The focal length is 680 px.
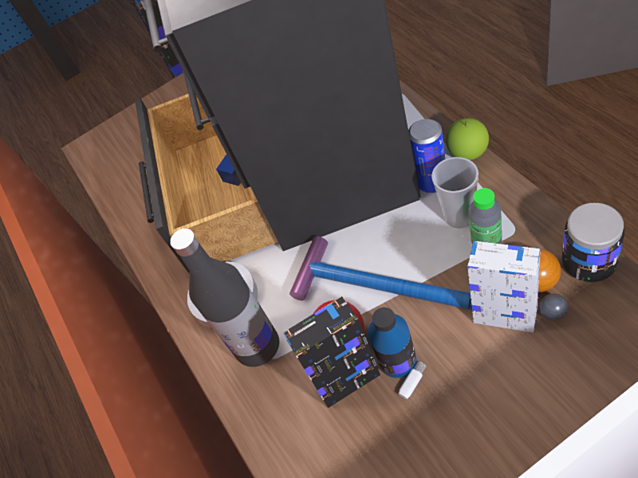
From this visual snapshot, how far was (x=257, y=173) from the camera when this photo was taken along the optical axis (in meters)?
1.00

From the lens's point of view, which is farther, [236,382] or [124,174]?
[124,174]

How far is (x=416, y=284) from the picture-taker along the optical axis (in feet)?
3.40

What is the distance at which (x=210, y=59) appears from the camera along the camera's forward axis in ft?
2.73

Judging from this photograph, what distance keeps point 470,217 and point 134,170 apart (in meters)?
0.70

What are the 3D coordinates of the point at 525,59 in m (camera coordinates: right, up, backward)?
(0.707, 0.617, -2.318)

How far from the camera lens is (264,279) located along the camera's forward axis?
1.14 metres

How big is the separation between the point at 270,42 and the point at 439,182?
1.240ft

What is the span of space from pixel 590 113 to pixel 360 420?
5.073 ft

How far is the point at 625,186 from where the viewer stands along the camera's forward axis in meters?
1.94

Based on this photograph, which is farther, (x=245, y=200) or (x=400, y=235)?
(x=245, y=200)

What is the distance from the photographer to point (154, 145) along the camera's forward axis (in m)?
1.21

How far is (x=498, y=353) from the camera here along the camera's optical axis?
972 mm

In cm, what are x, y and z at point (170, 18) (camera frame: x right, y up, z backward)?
(-17.7, 26.2, -80.4)

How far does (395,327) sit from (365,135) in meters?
0.29

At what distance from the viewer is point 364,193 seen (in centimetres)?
110.5

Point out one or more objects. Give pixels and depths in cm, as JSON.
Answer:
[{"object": "can", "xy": [427, 150], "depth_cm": 106.8}, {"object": "ball", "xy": [553, 307], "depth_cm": 95.3}, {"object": "cup", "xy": [455, 180], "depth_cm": 108.7}, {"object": "bottle", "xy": [485, 217], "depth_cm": 100.4}]

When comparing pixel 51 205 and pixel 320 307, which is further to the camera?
pixel 51 205
